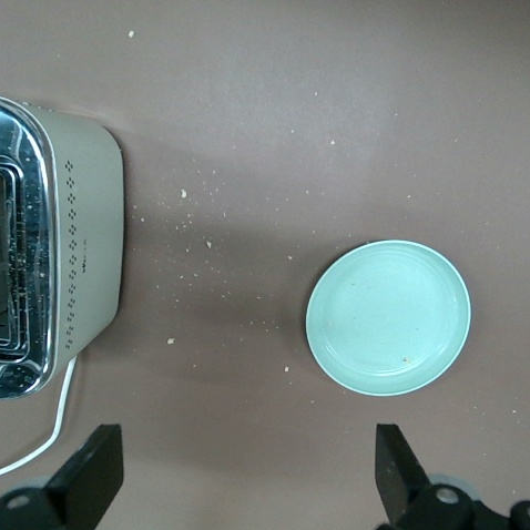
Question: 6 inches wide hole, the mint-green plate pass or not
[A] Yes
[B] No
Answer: [B] No

